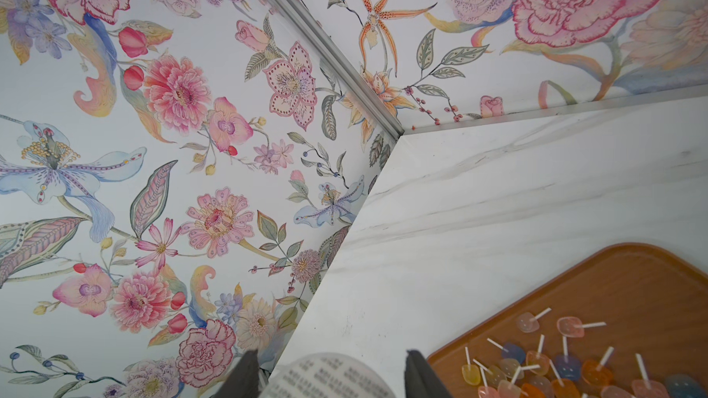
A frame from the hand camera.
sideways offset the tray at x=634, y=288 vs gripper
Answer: Right 31.4 cm
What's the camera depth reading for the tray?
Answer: 27.2 cm
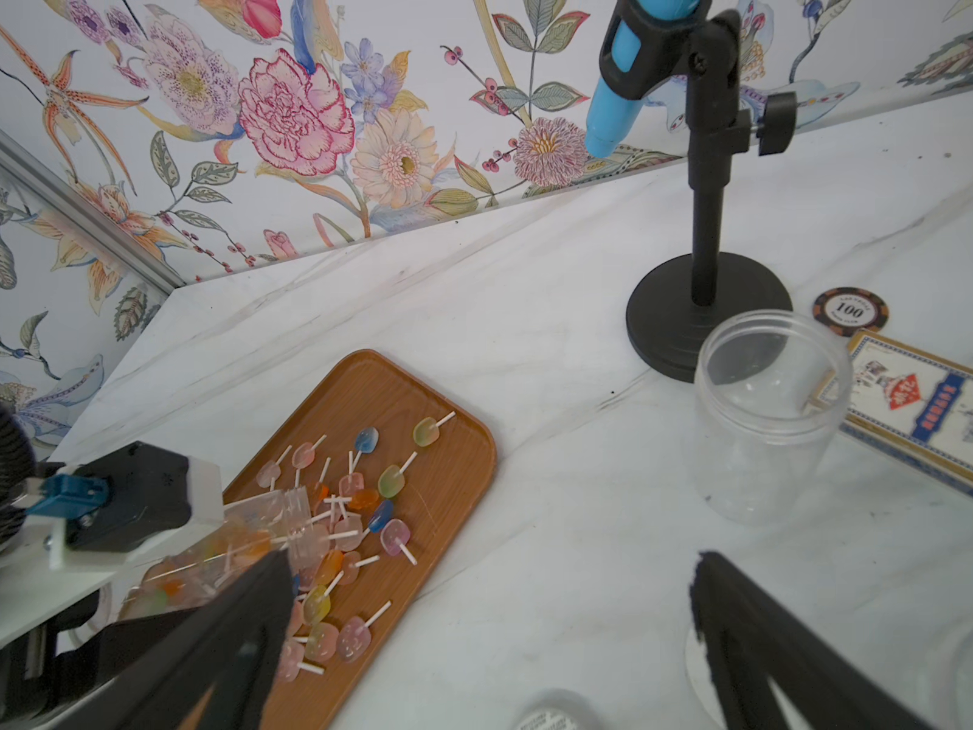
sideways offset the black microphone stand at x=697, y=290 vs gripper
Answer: Right 14.4 cm
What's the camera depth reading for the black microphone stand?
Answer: 29.0 cm
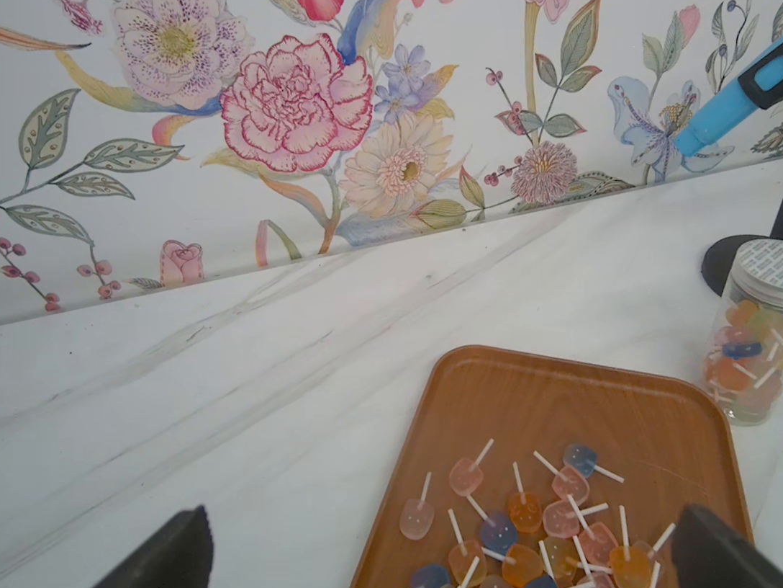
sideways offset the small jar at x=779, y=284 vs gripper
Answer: Right 20.5 cm
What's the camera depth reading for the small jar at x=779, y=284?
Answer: 29.5 cm
